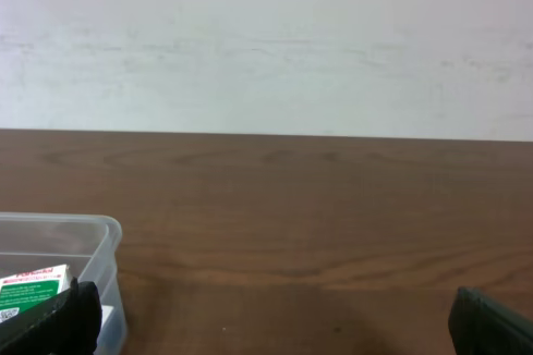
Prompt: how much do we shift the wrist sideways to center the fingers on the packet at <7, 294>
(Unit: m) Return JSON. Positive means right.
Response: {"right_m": -0.174}

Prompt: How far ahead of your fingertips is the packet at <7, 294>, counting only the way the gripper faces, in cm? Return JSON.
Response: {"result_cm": 10.3}

